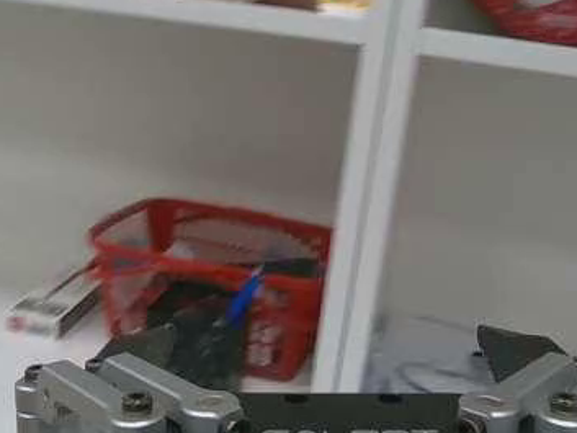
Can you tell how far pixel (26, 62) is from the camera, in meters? 0.774
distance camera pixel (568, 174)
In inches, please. 26.2
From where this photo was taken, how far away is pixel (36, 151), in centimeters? 80.3
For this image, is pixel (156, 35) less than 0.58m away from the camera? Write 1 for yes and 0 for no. 0
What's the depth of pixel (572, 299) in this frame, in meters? 0.700
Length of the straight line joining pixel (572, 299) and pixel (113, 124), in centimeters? 56.5
